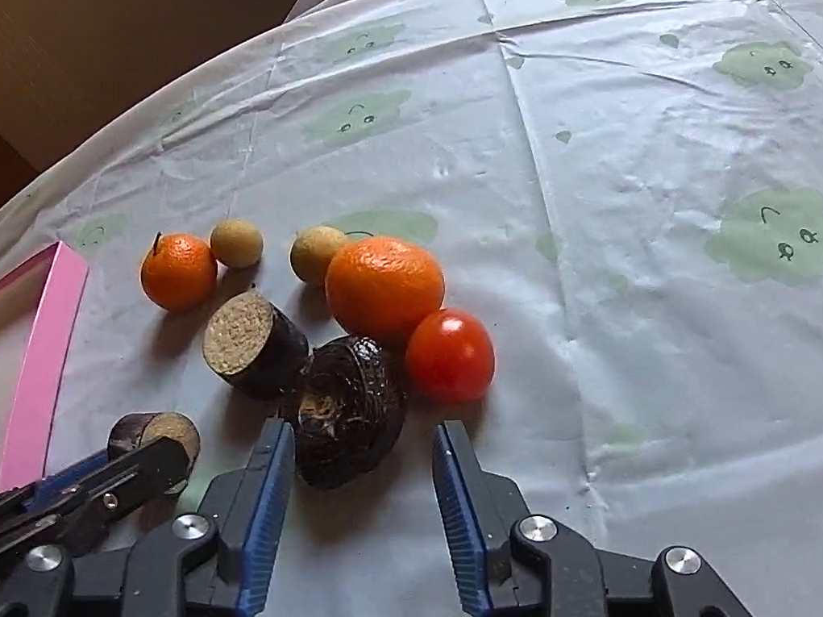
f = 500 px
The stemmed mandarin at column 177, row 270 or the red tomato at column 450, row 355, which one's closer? The red tomato
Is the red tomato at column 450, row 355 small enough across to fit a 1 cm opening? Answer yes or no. No
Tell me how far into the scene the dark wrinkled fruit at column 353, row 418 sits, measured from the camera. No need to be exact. 6 in
